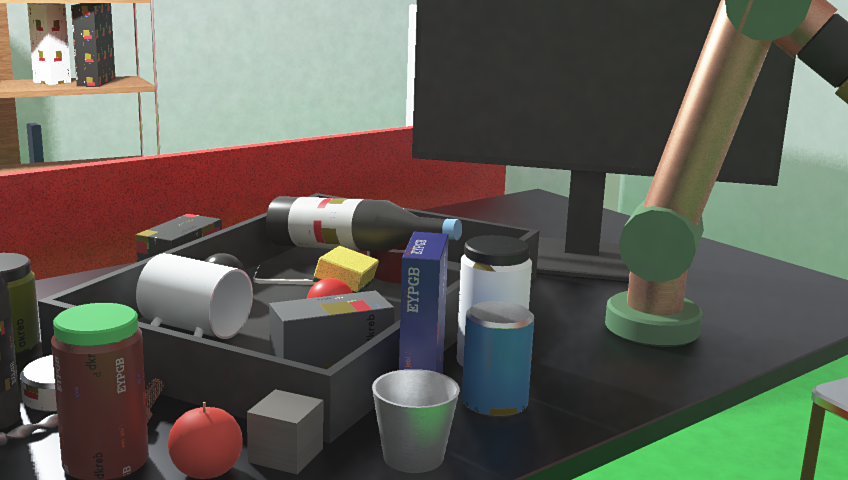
<question>How wide is the block at x=285, y=431, for grasping purposes? Use inches. Just the number.</question>
<answer>2.9</answer>
<question>How far away from the viewer does the block at x=285, y=431 sit? Use inches. Just the number.</question>
<answer>36.5</answer>
<question>please estimate depth for the bottle at x=349, y=224
Use inches. Just the number.</question>
<answer>55.5</answer>
<question>For this image, determine the depth of the monitor at x=579, y=100. Use inches. Just the number.</question>
<answer>59.6</answer>
